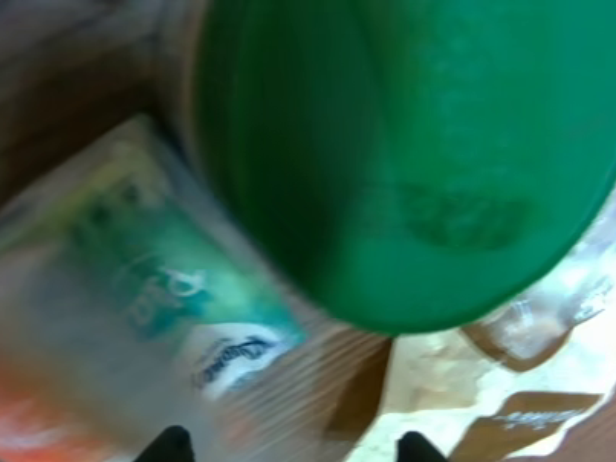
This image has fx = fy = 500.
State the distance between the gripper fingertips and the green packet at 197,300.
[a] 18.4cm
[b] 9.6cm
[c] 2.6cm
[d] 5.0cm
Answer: d
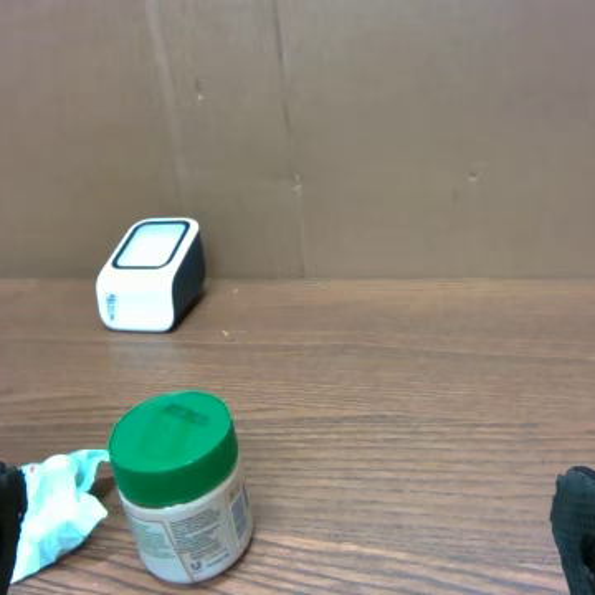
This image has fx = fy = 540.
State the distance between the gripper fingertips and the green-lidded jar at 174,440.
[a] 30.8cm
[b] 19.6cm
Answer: b
